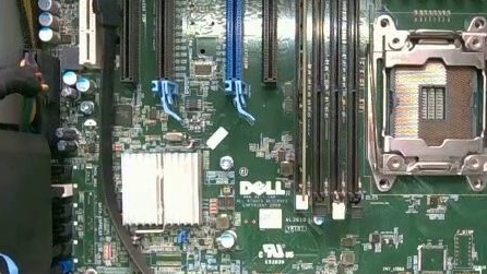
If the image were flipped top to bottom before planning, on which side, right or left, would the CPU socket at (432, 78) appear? right
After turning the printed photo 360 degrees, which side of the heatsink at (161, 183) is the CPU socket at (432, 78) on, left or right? right
